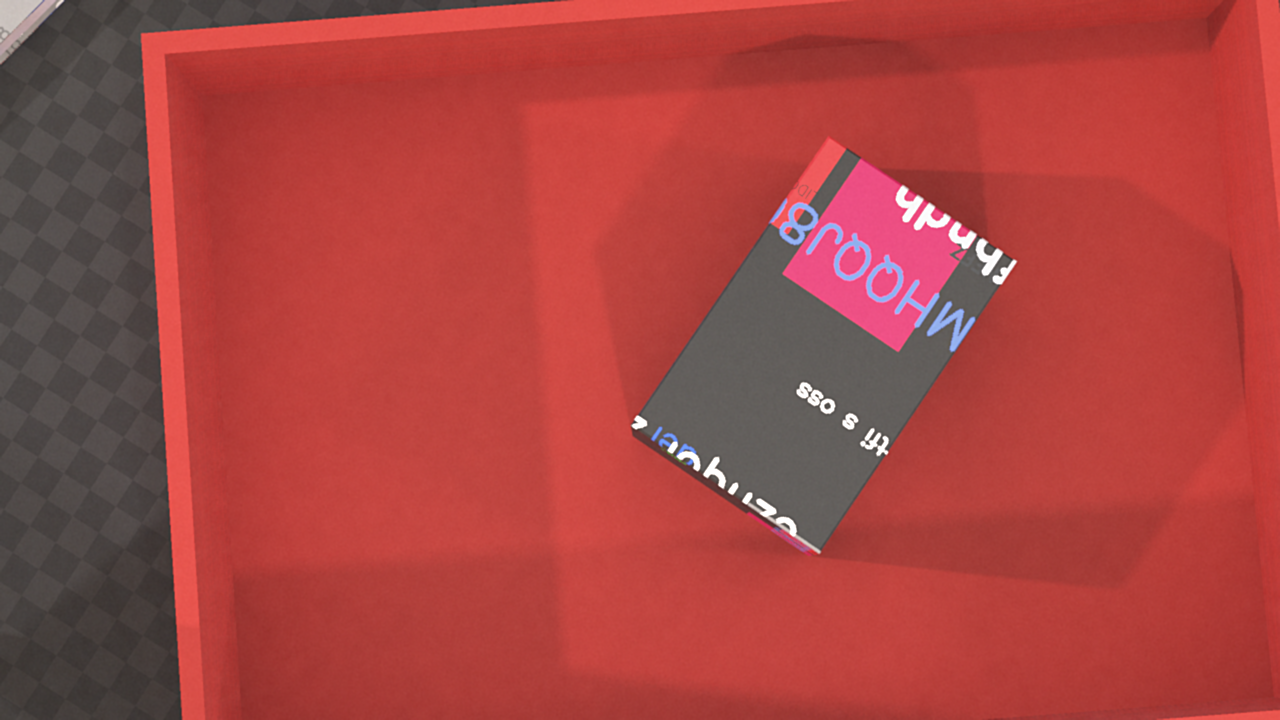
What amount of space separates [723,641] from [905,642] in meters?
0.07

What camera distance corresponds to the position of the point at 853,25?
88.1 cm

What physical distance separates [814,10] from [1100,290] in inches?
5.94

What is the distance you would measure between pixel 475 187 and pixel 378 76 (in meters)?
0.05

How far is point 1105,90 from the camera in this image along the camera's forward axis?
91.2cm

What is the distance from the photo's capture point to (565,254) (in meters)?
0.91

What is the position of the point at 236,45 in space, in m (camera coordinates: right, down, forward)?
(-0.135, -0.105, 0.842)

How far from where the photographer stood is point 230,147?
912 mm

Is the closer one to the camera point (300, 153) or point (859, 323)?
point (859, 323)

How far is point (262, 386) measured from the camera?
2.967ft

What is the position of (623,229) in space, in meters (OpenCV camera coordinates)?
(-0.006, -0.047, 0.909)

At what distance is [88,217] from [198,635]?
17.6 cm

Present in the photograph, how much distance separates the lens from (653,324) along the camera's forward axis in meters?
0.91

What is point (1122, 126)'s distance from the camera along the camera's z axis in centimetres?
91.1

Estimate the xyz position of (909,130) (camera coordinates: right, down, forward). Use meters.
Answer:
(0.097, -0.083, 0.911)

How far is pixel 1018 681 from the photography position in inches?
35.15

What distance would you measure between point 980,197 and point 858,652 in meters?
0.17

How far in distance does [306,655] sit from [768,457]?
18.6 cm

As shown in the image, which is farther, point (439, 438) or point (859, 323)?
point (439, 438)

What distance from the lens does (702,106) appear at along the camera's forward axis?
0.91 m

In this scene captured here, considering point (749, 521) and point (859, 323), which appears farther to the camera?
point (749, 521)
